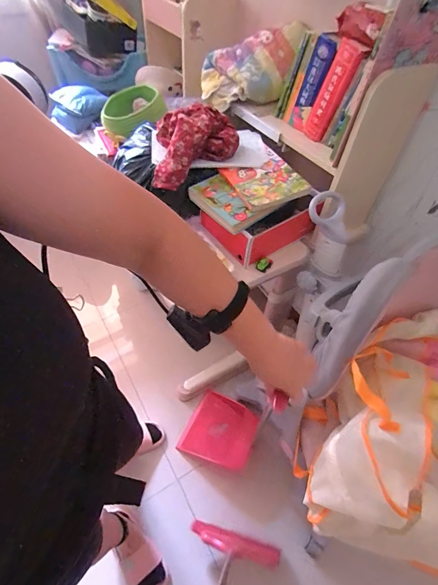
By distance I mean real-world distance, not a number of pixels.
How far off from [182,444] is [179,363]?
30.1 centimetres

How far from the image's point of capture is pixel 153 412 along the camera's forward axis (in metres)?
1.199

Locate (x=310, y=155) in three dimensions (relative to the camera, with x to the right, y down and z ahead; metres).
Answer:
(0.229, -0.341, 0.793)

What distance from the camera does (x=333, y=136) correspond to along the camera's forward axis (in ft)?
2.638

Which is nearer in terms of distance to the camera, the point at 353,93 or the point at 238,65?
the point at 353,93

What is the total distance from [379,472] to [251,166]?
701 mm

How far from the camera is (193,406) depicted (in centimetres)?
121.5

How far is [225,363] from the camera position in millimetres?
1267

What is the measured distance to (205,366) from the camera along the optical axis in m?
1.279

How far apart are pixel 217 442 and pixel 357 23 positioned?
1243 mm

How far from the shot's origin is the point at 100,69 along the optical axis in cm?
133.9

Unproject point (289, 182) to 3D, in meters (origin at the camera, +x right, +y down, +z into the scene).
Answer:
(0.169, -0.264, 0.765)

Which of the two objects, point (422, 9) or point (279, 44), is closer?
point (422, 9)

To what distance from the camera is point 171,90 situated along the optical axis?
1.258 meters

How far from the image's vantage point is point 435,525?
1.597ft

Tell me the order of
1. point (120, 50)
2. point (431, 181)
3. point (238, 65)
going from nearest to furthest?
point (431, 181) → point (238, 65) → point (120, 50)

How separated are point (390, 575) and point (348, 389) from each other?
83.5 centimetres

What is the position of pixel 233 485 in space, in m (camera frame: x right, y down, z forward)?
(0.049, 0.648, 1.068)

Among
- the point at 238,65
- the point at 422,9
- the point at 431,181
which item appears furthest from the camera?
the point at 238,65

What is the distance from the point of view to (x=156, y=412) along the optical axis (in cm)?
120.1

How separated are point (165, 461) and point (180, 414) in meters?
0.163

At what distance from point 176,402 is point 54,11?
1.646 m

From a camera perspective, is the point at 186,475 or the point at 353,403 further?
the point at 186,475
